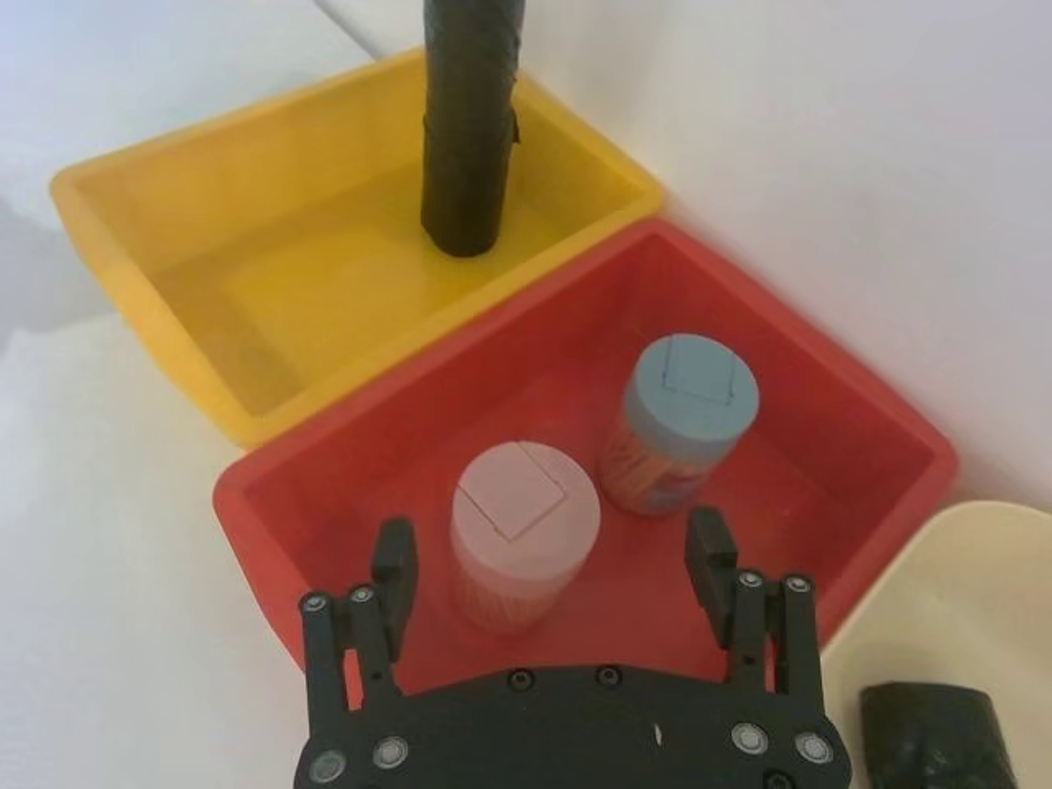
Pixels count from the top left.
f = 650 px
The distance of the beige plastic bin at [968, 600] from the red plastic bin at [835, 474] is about 0.075 metres.
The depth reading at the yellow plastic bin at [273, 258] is 0.357 metres.
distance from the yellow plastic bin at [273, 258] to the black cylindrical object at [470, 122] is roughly 0.138 metres
